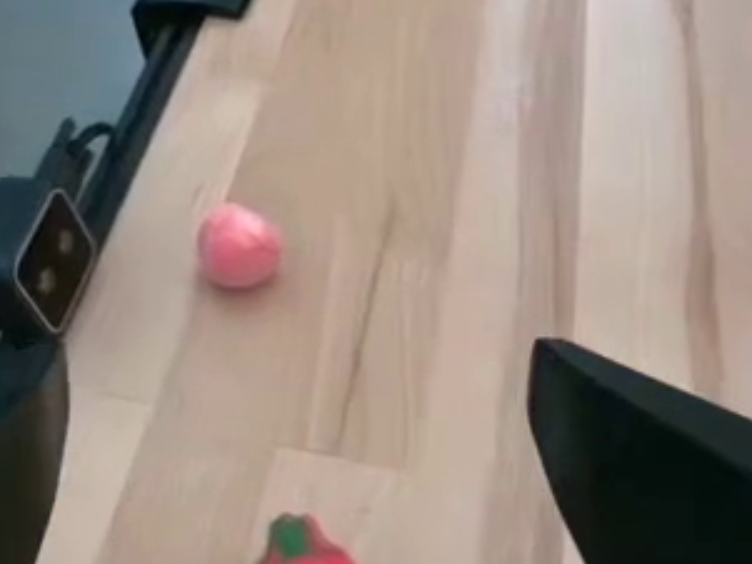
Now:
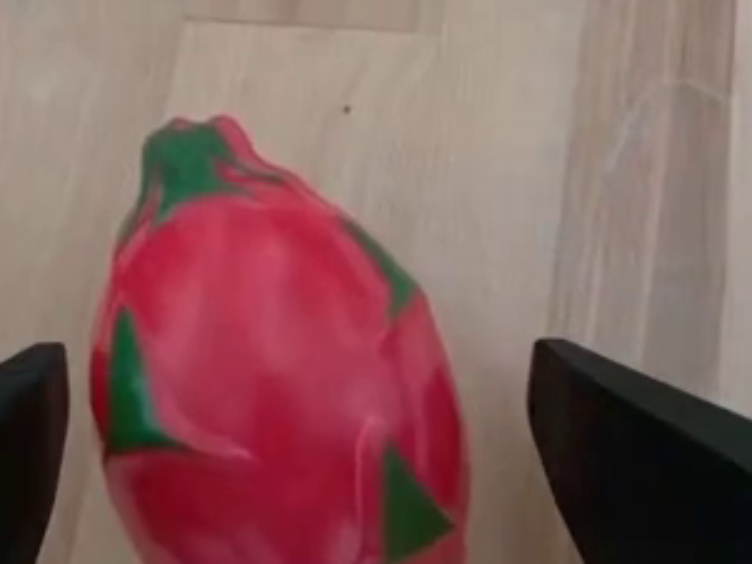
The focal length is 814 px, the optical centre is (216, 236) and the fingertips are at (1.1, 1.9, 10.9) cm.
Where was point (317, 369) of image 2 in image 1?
out of view
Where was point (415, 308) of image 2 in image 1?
out of view
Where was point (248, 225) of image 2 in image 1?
out of view
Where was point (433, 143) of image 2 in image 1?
[411, 536]
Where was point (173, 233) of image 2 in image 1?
out of view
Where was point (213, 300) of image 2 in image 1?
out of view
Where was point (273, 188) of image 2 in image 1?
[334, 557]
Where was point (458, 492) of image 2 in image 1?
out of view
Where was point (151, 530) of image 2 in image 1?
out of view
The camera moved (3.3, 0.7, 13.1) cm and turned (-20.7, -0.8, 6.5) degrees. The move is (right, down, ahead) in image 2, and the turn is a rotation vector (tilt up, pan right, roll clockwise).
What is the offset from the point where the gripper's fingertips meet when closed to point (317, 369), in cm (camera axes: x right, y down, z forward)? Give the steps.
In image 1: out of view, so can't triangulate
Depth by eye ~ 8.6 cm
Right of the camera = (x - centre x) * depth / focal length = (317 - 216) * 8.6 / 814 = 1.1 cm
Down from the camera = (y - centre y) * depth / focal length = (369 - 236) * 8.6 / 814 = 1.4 cm
From the fingertips = (right, down, depth) - fingertips = (1.1, 1.4, 8.6) - (1.1, 1.9, 10.9) = (0.0, -0.5, -2.3) cm
Would closing now pinch that exact spot? maybe
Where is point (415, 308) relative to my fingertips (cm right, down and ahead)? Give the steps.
In image 1: out of view, so can't triangulate
Depth by eye ~ 9.5 cm
Right of the camera = (x - centre x) * depth / focal length = (415 - 216) * 9.5 / 814 = 2.3 cm
Down from the camera = (y - centre y) * depth / focal length = (308 - 236) * 9.5 / 814 = 0.8 cm
From the fingertips = (right, down, depth) - fingertips = (2.3, 0.8, 9.5) - (1.1, 1.9, 10.9) = (1.2, -1.1, -1.4) cm
Would closing now pinch that exact spot? maybe
